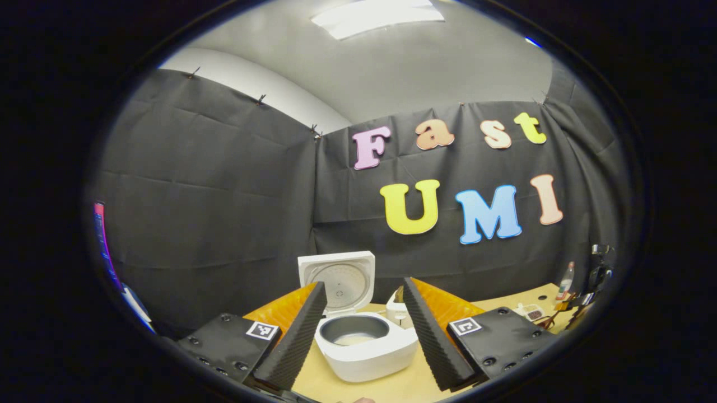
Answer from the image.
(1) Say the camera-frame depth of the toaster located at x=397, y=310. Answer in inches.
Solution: Approximately 22.2 inches.
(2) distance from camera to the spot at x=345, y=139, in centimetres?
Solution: The camera is 147.2 centimetres from the spot at x=345, y=139.
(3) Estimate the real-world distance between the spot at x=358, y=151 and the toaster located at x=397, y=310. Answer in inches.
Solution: Roughly 48.8 inches.
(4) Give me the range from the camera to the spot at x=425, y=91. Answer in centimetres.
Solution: It's roughly 221.2 centimetres from the lens.
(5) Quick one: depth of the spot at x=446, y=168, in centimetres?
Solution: Somewhere near 97.6 centimetres.
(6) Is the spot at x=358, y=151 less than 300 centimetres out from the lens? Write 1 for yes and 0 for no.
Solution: 1
